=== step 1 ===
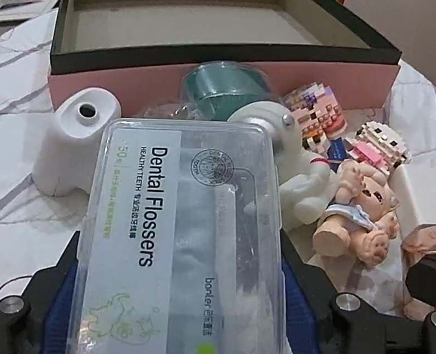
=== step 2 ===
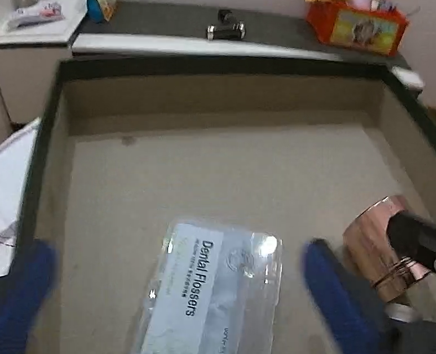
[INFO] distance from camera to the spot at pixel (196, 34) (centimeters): 98.7
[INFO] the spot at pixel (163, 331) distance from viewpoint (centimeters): 13.6
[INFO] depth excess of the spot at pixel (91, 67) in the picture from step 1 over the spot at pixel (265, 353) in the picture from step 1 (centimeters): 10.1
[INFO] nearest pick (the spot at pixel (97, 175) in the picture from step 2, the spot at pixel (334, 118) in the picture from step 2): spot at pixel (97, 175) in the picture from step 2
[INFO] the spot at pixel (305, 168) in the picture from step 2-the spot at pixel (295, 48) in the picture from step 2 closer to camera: spot at pixel (305, 168) in the picture from step 2
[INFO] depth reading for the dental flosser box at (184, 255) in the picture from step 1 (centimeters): 9.3
